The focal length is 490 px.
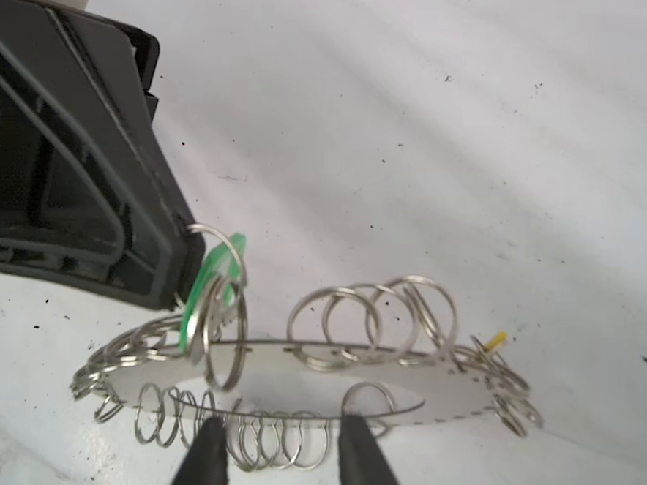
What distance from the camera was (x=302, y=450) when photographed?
240mm

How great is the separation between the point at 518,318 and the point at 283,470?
0.126 metres

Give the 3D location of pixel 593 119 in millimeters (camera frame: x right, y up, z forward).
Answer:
(145, 64, 275)

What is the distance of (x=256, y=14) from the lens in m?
0.354

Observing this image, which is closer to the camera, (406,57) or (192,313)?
(192,313)

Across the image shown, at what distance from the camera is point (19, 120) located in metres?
0.114

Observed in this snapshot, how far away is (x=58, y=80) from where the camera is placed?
0.334 ft

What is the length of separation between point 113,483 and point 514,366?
0.197m

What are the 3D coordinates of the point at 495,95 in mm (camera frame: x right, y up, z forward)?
(100, 82, 290)

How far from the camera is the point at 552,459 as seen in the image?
8.80 inches

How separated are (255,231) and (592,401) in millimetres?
176

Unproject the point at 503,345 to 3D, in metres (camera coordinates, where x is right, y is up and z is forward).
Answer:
(0.081, -0.042, 0.242)

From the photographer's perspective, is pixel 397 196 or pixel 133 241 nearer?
pixel 133 241

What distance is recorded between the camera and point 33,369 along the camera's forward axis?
27.9cm

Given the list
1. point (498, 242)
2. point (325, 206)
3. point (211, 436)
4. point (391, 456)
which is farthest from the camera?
point (325, 206)

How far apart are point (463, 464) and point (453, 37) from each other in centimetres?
22.8

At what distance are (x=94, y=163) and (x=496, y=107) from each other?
0.246m

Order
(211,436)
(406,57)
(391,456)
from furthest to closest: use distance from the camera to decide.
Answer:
(406,57)
(391,456)
(211,436)

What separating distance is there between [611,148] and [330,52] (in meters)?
0.174

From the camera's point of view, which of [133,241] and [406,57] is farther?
[406,57]

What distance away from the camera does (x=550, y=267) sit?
25.0 cm

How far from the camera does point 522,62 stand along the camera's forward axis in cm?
29.5

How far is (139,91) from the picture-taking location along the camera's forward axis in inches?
4.67
